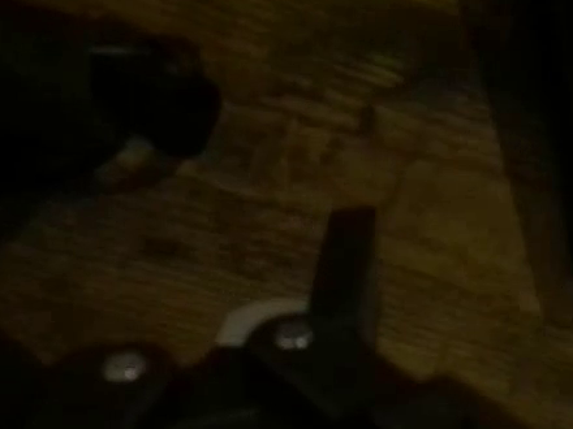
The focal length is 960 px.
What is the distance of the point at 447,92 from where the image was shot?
0.243 meters

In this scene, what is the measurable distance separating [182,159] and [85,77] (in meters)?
0.068

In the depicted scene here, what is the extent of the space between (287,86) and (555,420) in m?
0.123

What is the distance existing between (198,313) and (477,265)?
0.244 ft

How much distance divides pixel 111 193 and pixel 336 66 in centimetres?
6.4

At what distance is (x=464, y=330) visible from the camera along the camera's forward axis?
0.262 m

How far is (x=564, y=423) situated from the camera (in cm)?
27.1

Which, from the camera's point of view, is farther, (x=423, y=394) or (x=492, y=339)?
(x=492, y=339)

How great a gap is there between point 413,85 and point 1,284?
0.371 feet

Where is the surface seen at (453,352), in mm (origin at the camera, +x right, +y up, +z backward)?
(46, -39, -263)

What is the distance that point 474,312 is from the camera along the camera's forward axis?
0.853ft

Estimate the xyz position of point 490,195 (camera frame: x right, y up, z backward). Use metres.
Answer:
(0.054, 0.005, -0.251)

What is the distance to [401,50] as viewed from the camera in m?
0.240

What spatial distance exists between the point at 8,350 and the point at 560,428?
150 millimetres

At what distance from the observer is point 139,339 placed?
25.9 centimetres

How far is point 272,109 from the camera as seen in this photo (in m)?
0.243

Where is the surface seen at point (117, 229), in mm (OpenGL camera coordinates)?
(-41, -3, -250)

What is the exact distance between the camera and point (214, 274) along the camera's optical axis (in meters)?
0.255

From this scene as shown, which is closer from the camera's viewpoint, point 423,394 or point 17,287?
point 423,394

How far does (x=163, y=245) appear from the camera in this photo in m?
0.252
